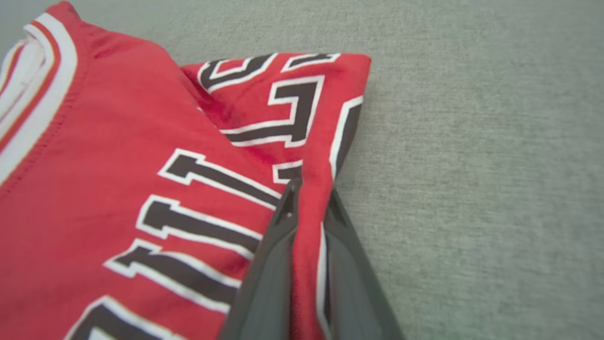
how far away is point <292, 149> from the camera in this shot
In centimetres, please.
approximately 10.3 cm
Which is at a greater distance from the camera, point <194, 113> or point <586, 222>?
point <194, 113>
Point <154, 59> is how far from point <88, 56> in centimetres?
approximately 3.9 cm
